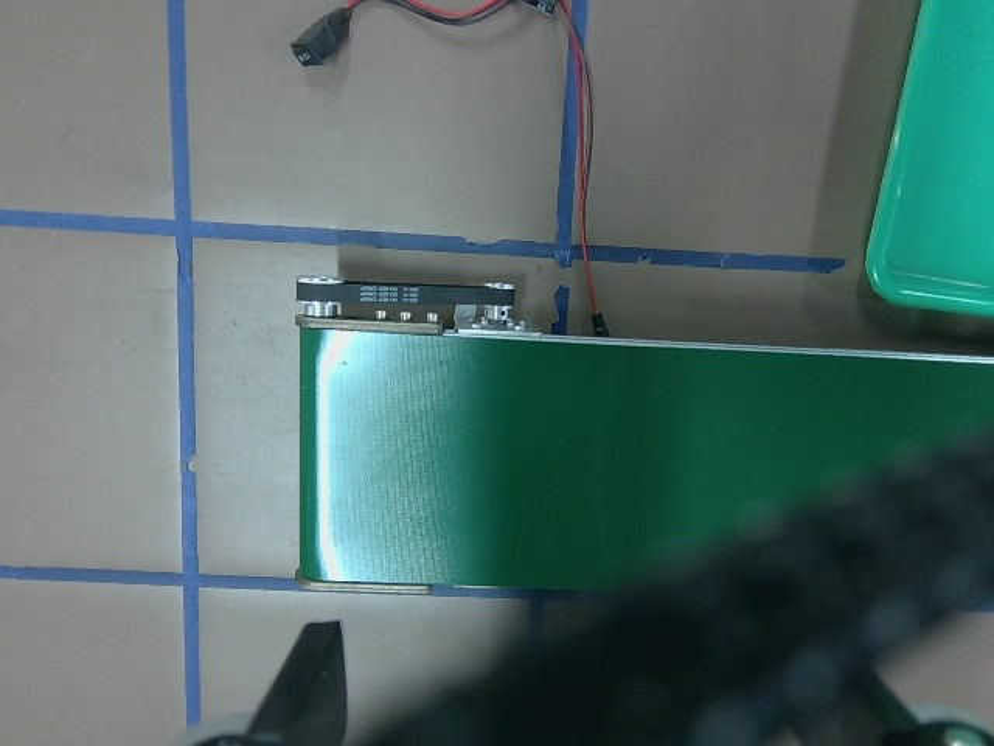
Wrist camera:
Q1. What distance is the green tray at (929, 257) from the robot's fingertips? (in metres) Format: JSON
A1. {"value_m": 0.433}

